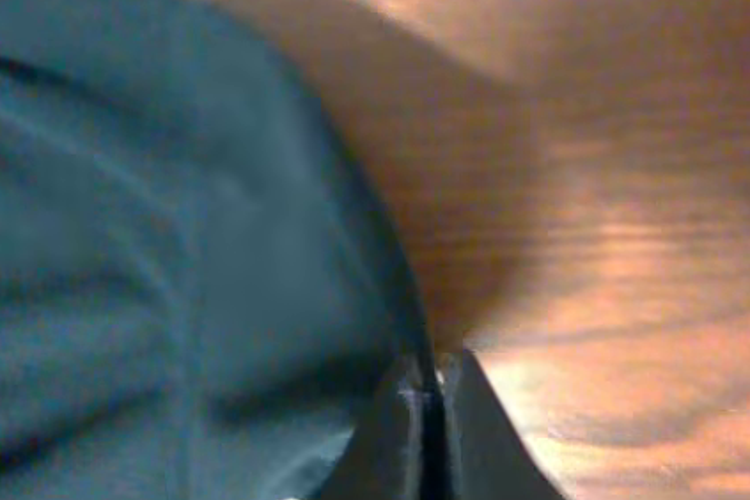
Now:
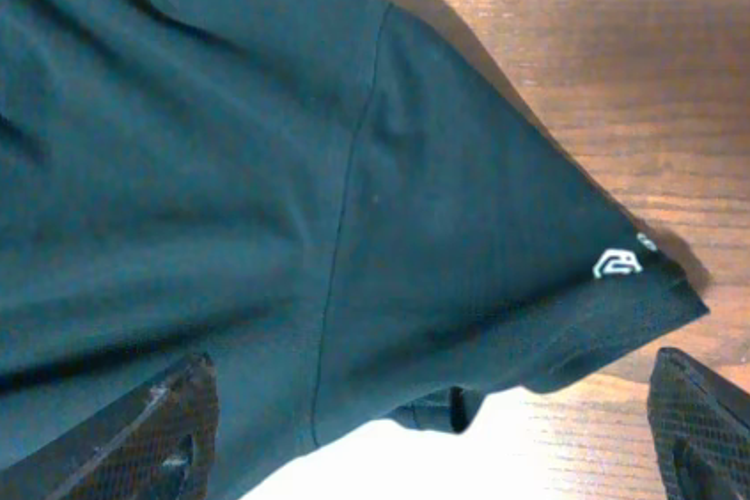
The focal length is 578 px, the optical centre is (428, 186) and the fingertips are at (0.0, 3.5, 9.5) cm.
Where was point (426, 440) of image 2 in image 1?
out of view
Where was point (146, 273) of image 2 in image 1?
out of view
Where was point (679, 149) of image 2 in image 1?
[634, 168]
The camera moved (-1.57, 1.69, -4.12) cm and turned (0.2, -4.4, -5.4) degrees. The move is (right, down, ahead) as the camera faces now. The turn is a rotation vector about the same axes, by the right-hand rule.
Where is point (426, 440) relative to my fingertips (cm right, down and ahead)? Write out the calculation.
Same point in image 1: out of view, so can't triangulate
Depth by eye ≈ 24.2 cm
Right of the camera = (x - centre x) × depth / focal length = (426 - 428) × 24.2 / 578 = -0.1 cm
Down from the camera = (y - centre y) × depth / focal length = (440 - 186) × 24.2 / 578 = 10.6 cm
From the fingertips = (right, down, depth) - fingertips = (-0.1, 10.6, 24.2) - (0.0, 3.5, 9.5) = (-0.1, 7.1, 14.7) cm
Between the fingers? no
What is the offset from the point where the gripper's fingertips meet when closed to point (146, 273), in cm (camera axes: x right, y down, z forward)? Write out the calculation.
Same point in image 1: out of view, so can't triangulate
Depth by eye ≈ 26.1 cm
Right of the camera ≈ -12.9 cm
Down from the camera ≈ 4.0 cm
From the fingertips = (right, down, depth) - fingertips = (-12.9, 4.0, 26.1) - (0.0, 3.5, 9.5) = (-12.9, 0.5, 16.6) cm
Between the fingers? no
